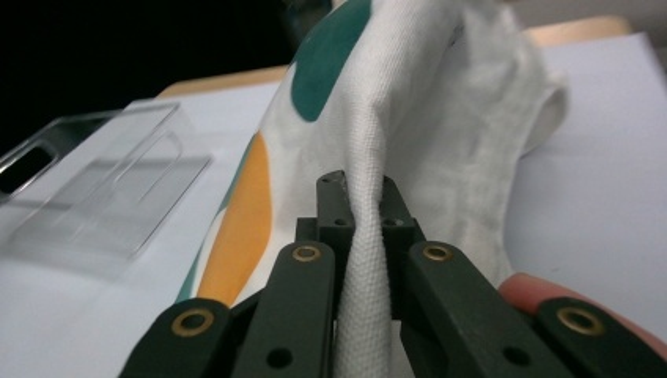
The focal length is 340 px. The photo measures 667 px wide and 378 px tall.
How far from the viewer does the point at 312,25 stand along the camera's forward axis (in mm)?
1841

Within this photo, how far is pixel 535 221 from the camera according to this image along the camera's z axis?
225 mm

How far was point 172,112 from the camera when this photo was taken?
368 mm

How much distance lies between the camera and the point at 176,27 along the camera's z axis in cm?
140.8

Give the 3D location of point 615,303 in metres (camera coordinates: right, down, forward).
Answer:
(0.147, 0.060, 0.176)

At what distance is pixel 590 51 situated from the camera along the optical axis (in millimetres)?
339

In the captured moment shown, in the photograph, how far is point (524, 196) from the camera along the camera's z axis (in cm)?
24.2

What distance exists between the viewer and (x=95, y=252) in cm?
36.0

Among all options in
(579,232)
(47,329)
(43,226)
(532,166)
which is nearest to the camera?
(579,232)

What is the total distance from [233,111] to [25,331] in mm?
347

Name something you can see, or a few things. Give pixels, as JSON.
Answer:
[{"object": "cloth bag", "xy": [439, 118]}]

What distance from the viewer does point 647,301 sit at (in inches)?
6.80

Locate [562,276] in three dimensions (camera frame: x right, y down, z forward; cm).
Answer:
(13.2, 5.0, 19.5)

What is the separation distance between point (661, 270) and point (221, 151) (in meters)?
0.414

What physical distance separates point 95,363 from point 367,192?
0.921 feet

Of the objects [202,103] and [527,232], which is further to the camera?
[202,103]

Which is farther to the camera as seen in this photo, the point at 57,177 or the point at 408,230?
the point at 57,177

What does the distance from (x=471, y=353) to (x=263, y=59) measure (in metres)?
1.674
